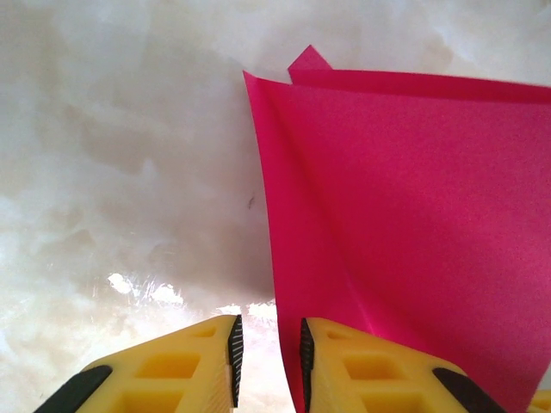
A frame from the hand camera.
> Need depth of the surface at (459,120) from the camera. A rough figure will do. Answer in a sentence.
The camera is separated from the surface at (459,120) by 4 in.
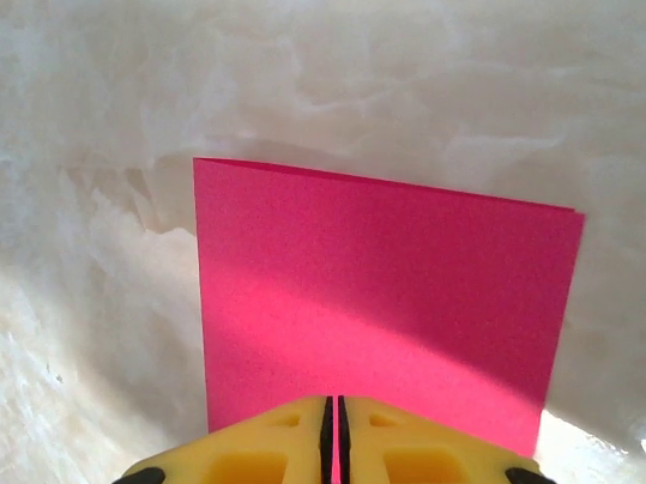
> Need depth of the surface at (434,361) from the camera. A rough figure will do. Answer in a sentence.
The camera is separated from the surface at (434,361) by 4 in.
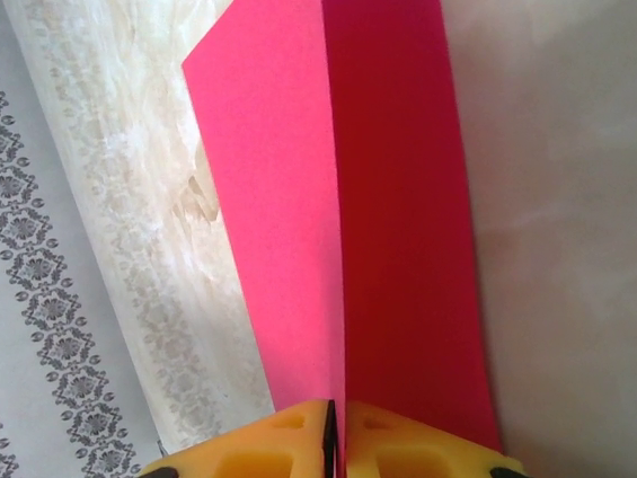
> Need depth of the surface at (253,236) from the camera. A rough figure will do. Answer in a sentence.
The camera is separated from the surface at (253,236) by 6 in.
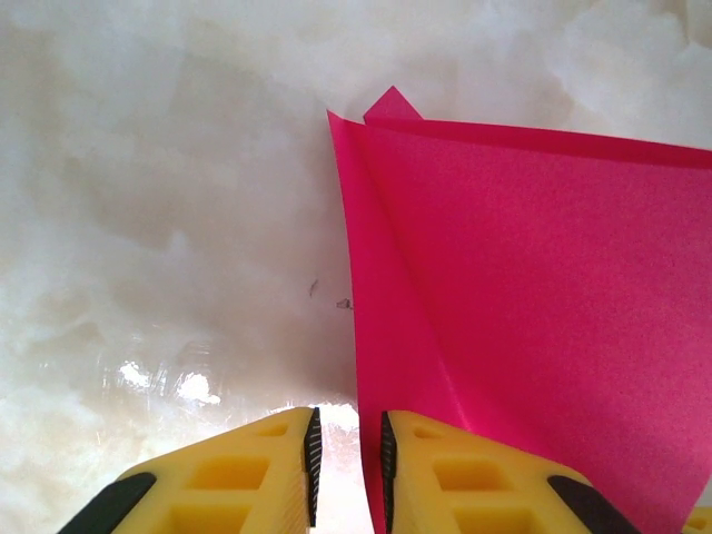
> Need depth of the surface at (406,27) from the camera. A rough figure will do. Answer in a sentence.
The camera is separated from the surface at (406,27) by 4 in.
